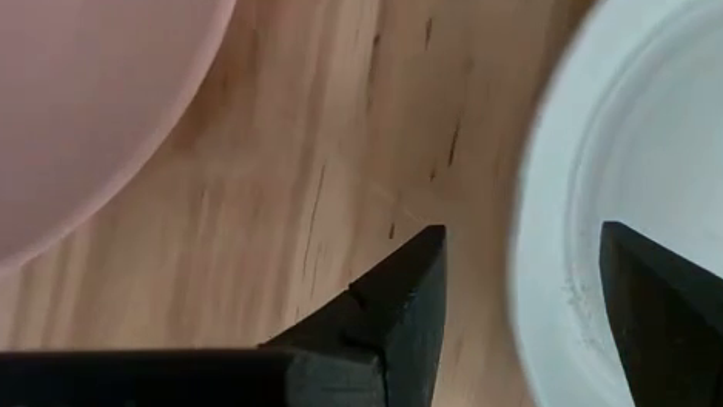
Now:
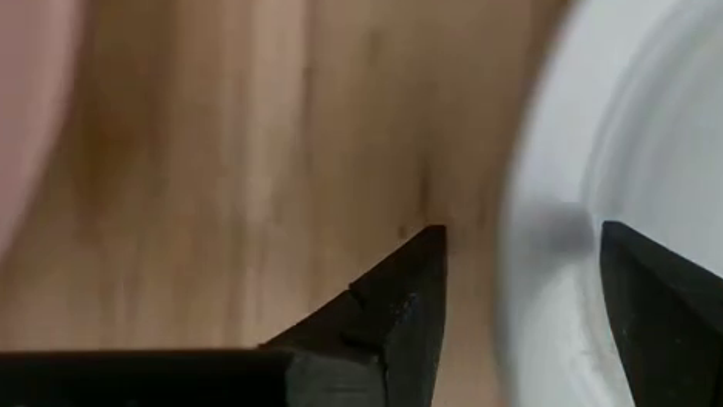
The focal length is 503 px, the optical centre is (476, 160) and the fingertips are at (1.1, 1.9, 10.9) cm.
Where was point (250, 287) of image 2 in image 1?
[306, 212]
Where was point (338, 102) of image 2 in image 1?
[396, 69]
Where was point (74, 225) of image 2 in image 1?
[179, 141]
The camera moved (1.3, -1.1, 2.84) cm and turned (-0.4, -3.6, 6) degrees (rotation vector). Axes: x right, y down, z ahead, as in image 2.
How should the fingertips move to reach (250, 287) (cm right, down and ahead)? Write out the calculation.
Same point in image 1: (306, 212)
Lens distortion: small
Corrected for the turn = (306, 212) rotated by (0.4, 3.6, -6) degrees = (347, 223)
Disparity in x = 347 - 250 = 97 px
Pixels from centre = 347 - 476 = -129 px
Depth = (focal length × move right - pixels from centre × move ahead) / disparity = (503 × 1.3 - (-129) × 2.84) / 97 = (653.9 - (-366.36)) / 97 = 1020.26 / 97 = 10.5 cm
Right of the camera = (x - centre x) × depth / focal length = (250 - 476) × 10.5 / 503 = -4.7 cm
Down from the camera = (y - centre y) × depth / focal length = (287 - 160) × 10.5 / 503 = 2.7 cm
Offset = (right, down, depth) - fingertips = (-4.7, 2.7, 10.5) - (1.1, 1.9, 10.9) = (-5.8, 0.8, -0.4) cm
Would closing now pinch that exact spot? no
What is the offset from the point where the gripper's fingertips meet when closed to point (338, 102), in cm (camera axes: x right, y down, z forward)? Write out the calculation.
Same point in image 1: (396, 69)
Lens distortion: small
Corrected for the turn = (396, 69) rotated by (0.4, 3.6, -6) degrees = (419, 73)
Disparity in x = 419 - 338 = 81 px
Pixels from centre = 419 - 476 = -57 px
Depth = (focal length × move right - pixels from centre × move ahead) / disparity = (503 × 1.3 - (-57) × 2.84) / 81 = (653.9 - (-161.88)) / 81 = 815.78 / 81 = 10.1 cm
Right of the camera = (x - centre x) × depth / focal length = (338 - 476) × 10.1 / 503 = -2.8 cm
Down from the camera = (y - centre y) × depth / focal length = (102 - 160) × 10.1 / 503 = -1.2 cm
Offset = (right, down, depth) - fingertips = (-2.8, -1.2, 10.1) - (1.1, 1.9, 10.9) = (-3.9, -3.1, -0.8) cm
Would closing now pinch that exact spot? no
